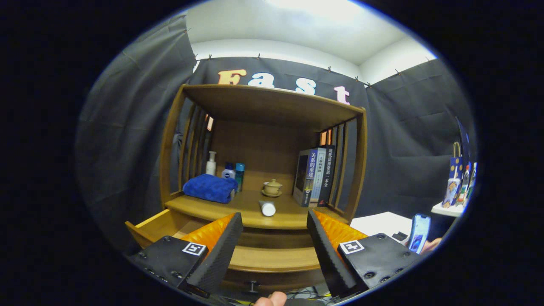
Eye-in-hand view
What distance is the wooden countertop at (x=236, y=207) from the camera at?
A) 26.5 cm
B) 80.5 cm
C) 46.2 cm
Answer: C
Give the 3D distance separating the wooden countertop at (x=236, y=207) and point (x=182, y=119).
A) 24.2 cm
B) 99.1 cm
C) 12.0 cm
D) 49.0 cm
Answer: B
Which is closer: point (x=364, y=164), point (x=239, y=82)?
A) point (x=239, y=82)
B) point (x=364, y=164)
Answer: B
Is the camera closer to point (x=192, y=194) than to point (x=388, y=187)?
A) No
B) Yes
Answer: B
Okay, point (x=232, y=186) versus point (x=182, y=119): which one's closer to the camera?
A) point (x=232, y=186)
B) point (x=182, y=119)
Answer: A
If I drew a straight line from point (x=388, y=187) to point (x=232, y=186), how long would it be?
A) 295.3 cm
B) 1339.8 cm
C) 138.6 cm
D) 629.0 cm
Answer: C
